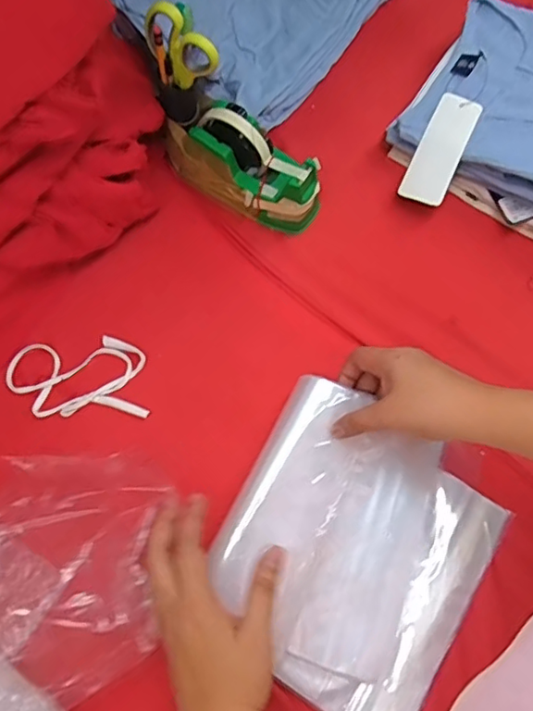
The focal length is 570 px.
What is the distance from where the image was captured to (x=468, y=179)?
0.63 m

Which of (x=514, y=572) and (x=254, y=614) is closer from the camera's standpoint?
(x=254, y=614)

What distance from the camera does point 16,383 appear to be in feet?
1.89

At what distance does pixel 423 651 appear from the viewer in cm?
49.3

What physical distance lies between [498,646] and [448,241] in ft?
1.30

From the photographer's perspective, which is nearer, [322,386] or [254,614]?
[254,614]

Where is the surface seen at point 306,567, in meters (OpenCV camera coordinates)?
(0.036, 0.188, 0.508)

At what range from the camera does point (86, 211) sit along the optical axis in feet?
1.84

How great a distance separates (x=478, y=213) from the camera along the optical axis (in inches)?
25.37

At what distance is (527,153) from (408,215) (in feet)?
0.43

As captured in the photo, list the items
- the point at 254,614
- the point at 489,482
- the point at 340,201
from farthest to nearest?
the point at 340,201 → the point at 489,482 → the point at 254,614

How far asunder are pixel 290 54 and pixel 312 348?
1.217ft

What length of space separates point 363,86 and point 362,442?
0.47 m

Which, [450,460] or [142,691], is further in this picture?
[450,460]

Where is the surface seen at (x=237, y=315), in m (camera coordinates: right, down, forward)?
(-0.031, -0.043, 0.608)

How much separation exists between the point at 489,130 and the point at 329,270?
0.739 ft

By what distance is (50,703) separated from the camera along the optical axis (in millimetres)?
456

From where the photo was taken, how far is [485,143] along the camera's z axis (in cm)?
61.1

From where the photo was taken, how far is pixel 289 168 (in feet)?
1.92

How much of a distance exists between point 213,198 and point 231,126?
0.10 metres

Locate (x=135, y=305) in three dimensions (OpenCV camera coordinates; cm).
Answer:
(-13.8, -5.3, 60.4)

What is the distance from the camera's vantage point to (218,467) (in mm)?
543

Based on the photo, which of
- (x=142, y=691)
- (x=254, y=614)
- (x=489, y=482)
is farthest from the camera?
(x=489, y=482)
